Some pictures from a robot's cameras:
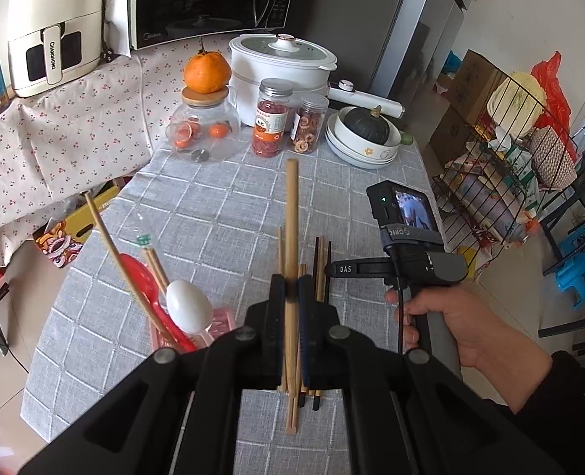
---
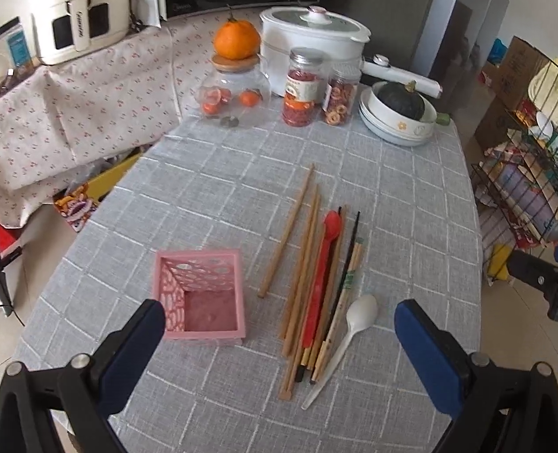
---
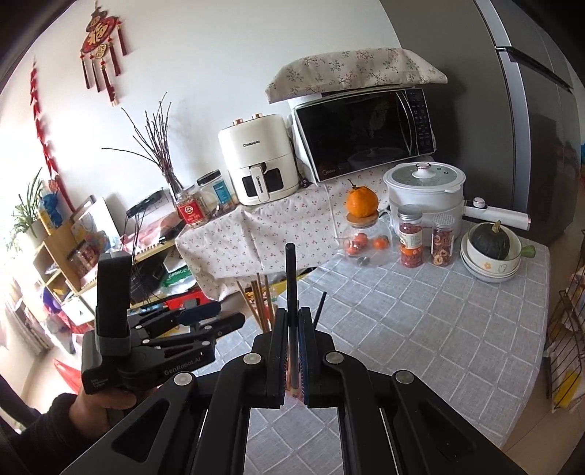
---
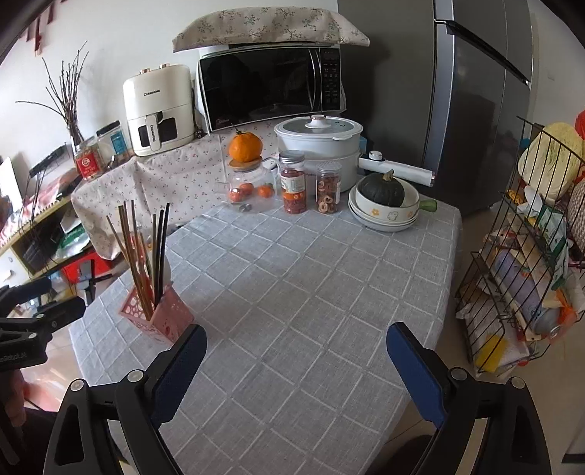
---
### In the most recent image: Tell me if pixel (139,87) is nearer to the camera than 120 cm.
Yes

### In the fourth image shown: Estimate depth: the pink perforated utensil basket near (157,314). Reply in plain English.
The depth at the pink perforated utensil basket near (157,314) is 27.6 cm.

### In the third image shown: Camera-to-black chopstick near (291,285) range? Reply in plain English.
Along the camera's viewing axis, the black chopstick near (291,285) is 11.9 cm out.

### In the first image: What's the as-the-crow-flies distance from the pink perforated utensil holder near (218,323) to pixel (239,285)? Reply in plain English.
The vector from the pink perforated utensil holder near (218,323) to pixel (239,285) has a length of 11.9 cm.

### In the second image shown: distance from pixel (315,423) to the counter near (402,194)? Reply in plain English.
In the real scene, pixel (315,423) and the counter near (402,194) are separated by 37.0 cm, point to point.

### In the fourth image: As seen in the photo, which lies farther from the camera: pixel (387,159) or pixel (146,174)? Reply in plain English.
In terms of distance to the camera, between pixel (387,159) and pixel (146,174) the larger belongs to pixel (387,159).

